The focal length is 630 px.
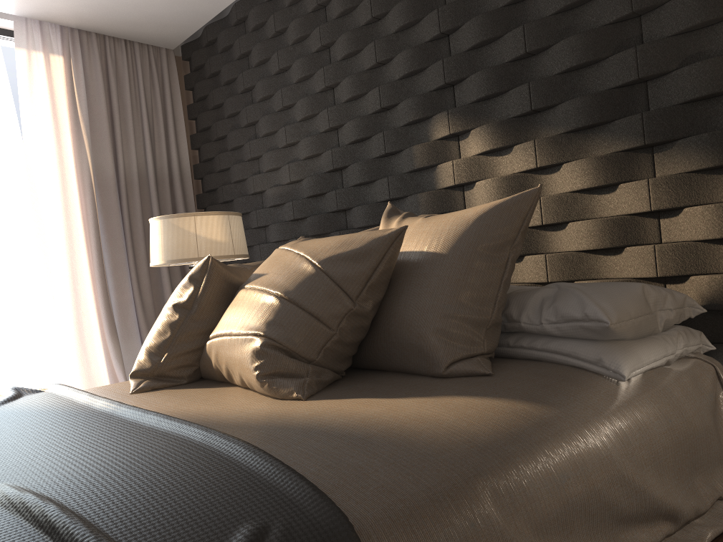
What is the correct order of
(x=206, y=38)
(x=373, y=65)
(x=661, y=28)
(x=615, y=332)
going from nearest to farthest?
(x=615, y=332) < (x=661, y=28) < (x=373, y=65) < (x=206, y=38)

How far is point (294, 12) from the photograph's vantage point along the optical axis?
329cm

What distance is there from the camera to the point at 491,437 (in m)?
1.15

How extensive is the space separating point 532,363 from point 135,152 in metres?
3.33

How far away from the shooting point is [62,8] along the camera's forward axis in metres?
3.69

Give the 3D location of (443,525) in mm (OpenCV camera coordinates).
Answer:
(125, 385, 950)

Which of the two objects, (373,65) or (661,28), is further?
(373,65)

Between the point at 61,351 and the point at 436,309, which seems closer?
the point at 436,309

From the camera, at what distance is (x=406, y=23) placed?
258 centimetres

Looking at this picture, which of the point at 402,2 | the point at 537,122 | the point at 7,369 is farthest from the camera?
the point at 7,369

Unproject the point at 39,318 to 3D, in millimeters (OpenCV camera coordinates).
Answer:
(-1798, 265, 3773)

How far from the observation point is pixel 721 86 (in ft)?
5.29

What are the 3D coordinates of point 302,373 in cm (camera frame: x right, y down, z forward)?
(-14, 25, 156)

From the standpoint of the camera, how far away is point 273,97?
352 centimetres

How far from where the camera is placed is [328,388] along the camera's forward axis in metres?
1.60

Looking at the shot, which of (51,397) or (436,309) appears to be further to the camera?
(51,397)

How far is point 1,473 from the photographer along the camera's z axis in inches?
44.1

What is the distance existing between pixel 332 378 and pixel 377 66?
1.69 m

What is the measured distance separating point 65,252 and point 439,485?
343 cm

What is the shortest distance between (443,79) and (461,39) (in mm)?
164

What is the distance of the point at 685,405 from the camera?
1422 mm

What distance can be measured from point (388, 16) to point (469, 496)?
7.39ft

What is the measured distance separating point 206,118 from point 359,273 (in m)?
2.87
